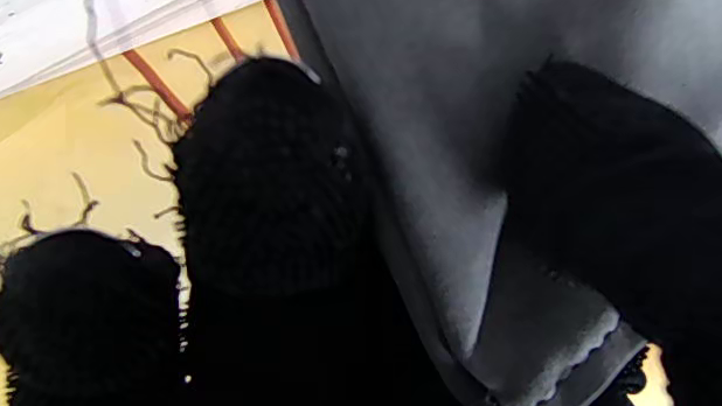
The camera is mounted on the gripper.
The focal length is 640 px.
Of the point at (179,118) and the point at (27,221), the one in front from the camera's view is the point at (27,221).
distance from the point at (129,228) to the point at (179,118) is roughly 4 inches
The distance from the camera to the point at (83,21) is 16 inches.
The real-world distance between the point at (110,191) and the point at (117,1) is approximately 7 inches.
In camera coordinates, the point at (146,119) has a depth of 22 inches.
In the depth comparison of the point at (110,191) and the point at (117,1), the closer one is the point at (117,1).
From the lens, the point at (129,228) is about 21 inches away.
